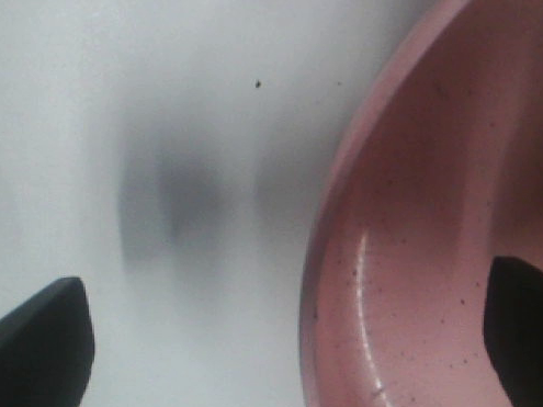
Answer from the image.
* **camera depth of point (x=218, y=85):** 12.5 centimeters
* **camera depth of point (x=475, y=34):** 11.3 centimeters
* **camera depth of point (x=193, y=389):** 15.9 centimeters
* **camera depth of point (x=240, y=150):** 13.0 centimeters
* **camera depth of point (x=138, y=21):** 11.9 centimeters
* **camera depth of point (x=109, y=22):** 12.0 centimeters
